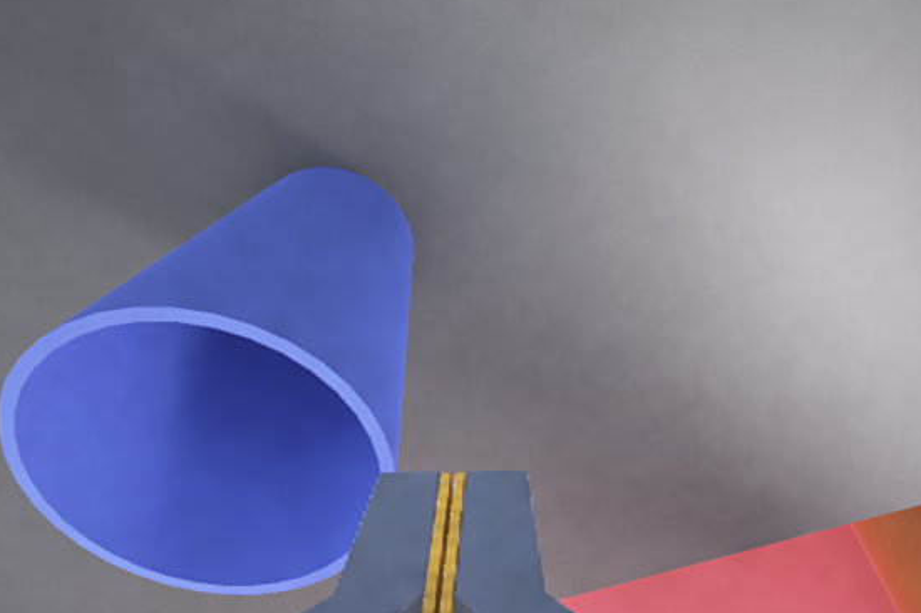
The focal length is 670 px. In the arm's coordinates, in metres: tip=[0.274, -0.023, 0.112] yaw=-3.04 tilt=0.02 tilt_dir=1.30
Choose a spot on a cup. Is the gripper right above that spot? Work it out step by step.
Cup: at (221, 411)
Spot straight below the gripper: (491, 175)
Offset right in the image ≈ -0.077 m
Offset up in the image ≈ -0.048 m
Image right, in the arm's axes = (cos(yaw), sin(yaw)) = (cos(-3.04), sin(-3.04)) = (-0.995, -0.101)
Image up, in the arm's axes = (-sin(yaw), cos(yaw)) = (0.101, -0.995)
Move = offset right × image right + offset up × image up = -0.077 × (-0.995, -0.101) + (-0.048) × (0.101, -0.995) = (0.072, 0.056) m
New position = tip + move = (0.274, -0.023) + (0.072, 0.056) = (0.346, 0.033) m
Distance to move = √(0.072² + 0.056²) = 0.091 m
Lined up (within 0.02 m)? 0.091 ≥ 0.02, so no
